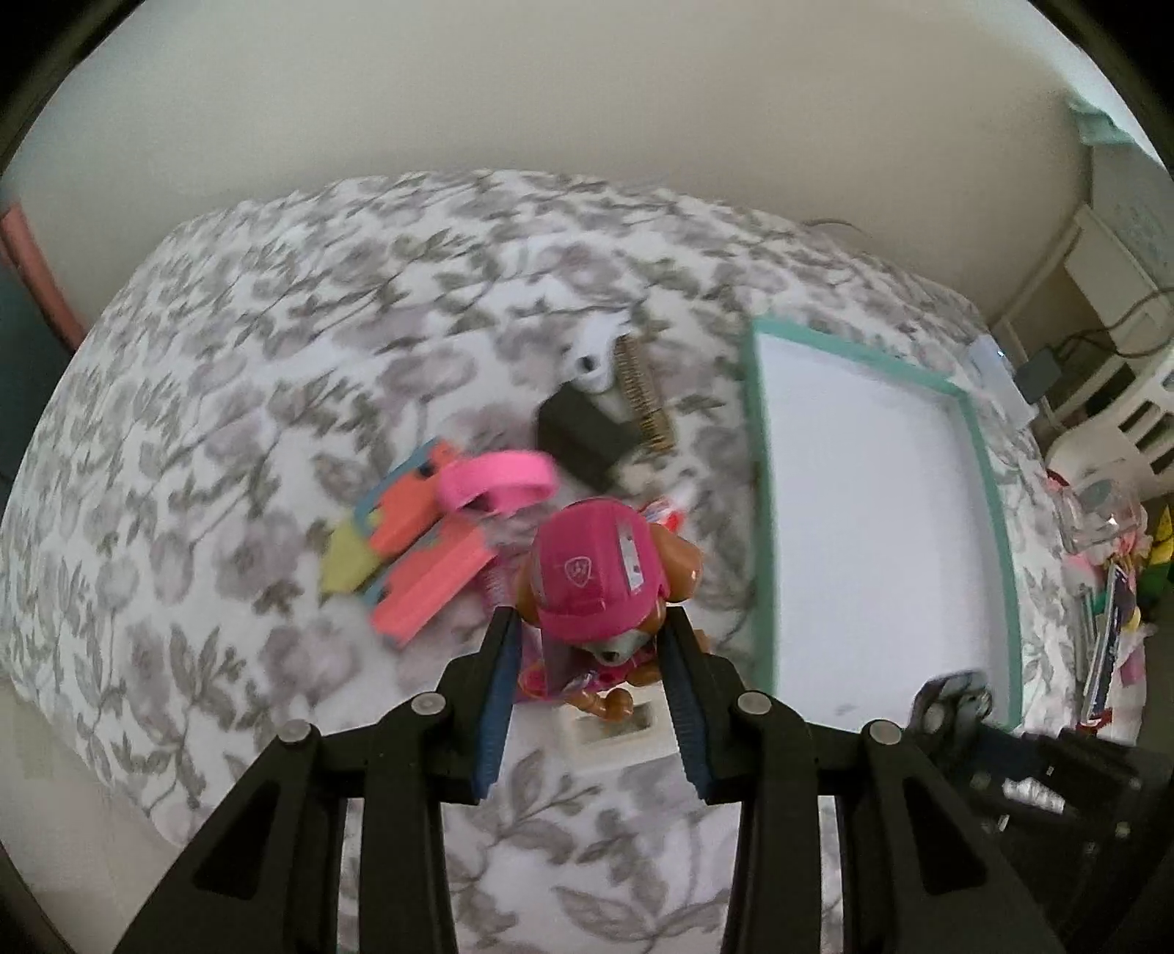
Pick the farther one: the pink helmet or the floral grey-and-white blanket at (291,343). -> floral grey-and-white blanket
Give your best guess for how wide the pink helmet is. Measure in millimetres. Roughly is fine. -> 28
Taking depth into account, what's the distance between the pink helmet at (596,574) and the floral grey-and-white blanket at (291,343)? Measure in millimetres. Roughly is fine. -> 345
